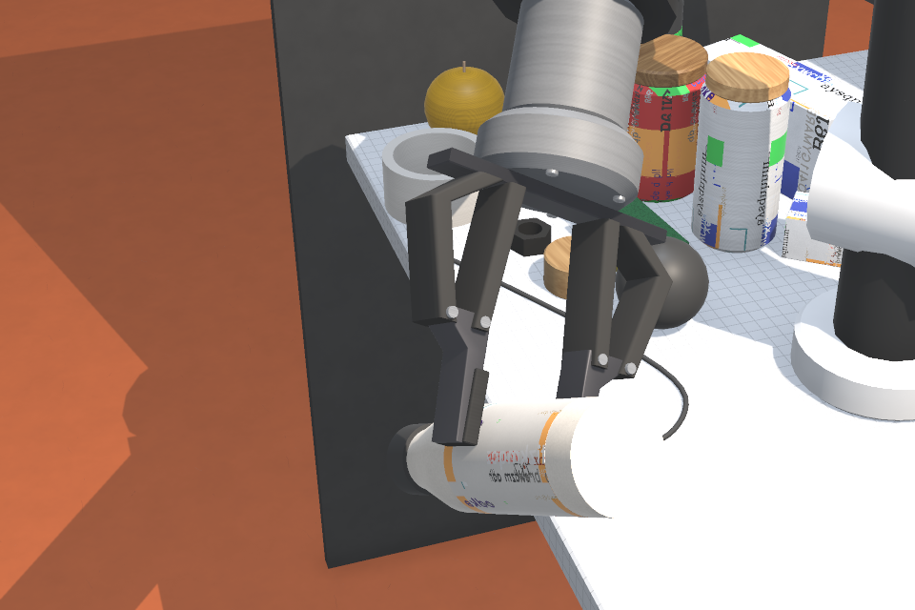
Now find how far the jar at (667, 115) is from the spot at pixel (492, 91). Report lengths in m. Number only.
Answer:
0.19
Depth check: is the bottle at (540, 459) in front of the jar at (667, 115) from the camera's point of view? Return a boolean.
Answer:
True
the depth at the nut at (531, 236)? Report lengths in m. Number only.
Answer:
1.26
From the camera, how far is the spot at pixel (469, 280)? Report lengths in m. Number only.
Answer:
0.59
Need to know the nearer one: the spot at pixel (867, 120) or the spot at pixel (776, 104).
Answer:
spot at pixel (867, 120)
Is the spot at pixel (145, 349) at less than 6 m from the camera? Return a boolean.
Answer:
True
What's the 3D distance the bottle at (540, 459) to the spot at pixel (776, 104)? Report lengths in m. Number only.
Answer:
0.72
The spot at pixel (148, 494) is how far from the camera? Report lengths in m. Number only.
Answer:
2.28
